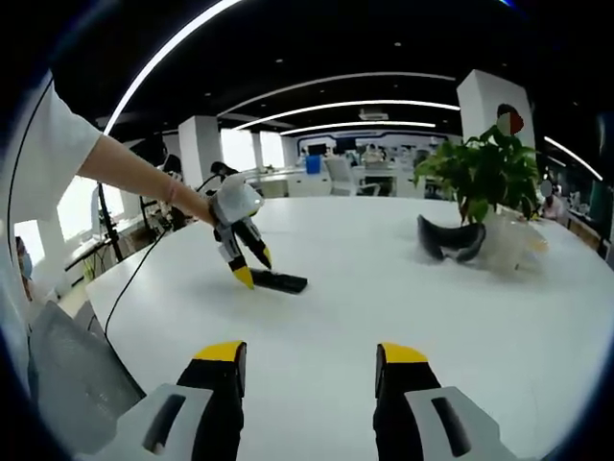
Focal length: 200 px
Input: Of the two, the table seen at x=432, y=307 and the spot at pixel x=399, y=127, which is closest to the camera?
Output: table seen at x=432, y=307
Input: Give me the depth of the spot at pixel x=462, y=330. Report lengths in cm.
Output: 20.8
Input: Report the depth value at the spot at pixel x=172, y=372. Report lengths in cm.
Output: 19.0
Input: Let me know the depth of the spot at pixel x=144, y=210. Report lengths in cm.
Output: 149.2
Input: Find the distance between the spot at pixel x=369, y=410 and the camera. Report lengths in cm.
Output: 14.7
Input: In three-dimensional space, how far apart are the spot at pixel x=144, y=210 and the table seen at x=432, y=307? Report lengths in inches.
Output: 87.9
